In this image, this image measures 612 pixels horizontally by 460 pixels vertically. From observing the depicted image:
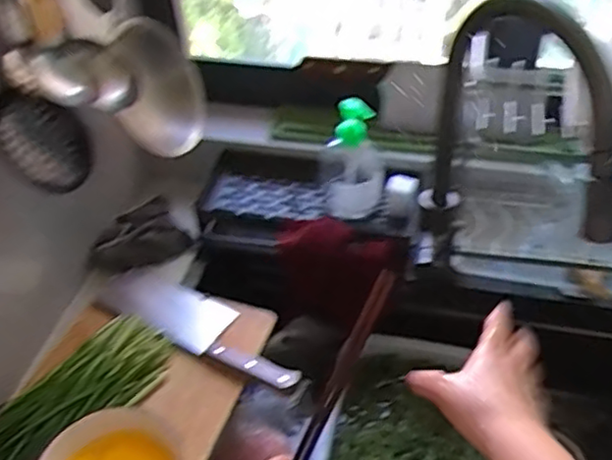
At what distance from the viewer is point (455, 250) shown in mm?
840

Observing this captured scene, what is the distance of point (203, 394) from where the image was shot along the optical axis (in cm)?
75.0

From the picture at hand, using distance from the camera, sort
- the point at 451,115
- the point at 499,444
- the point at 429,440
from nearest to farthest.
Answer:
the point at 499,444 → the point at 451,115 → the point at 429,440

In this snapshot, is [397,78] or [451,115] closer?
[451,115]

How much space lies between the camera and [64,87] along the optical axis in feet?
2.17

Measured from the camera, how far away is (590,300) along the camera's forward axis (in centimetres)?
83.8

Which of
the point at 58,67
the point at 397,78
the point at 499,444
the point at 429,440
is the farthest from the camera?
the point at 397,78

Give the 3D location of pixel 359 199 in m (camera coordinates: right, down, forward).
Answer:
(0.073, -0.043, 0.904)

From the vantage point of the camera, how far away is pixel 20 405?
27.97 inches

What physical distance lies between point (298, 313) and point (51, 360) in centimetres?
32.7

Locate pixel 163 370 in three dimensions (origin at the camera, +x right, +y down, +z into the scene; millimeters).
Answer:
(-165, 163, 772)

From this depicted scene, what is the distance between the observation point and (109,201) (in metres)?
0.97

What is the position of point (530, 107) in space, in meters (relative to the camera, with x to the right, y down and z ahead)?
(0.262, -0.142, 0.755)

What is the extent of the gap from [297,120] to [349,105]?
184 mm

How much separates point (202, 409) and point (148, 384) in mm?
70

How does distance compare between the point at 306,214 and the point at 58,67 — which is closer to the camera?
the point at 58,67

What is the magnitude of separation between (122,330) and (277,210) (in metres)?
0.28

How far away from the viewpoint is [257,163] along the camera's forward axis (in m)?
0.96

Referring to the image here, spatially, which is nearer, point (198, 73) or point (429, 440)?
point (429, 440)

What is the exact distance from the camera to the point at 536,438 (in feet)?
1.36

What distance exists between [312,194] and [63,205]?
343 millimetres

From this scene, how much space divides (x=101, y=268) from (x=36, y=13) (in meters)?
0.36

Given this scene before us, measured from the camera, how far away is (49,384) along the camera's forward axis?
2.410 feet
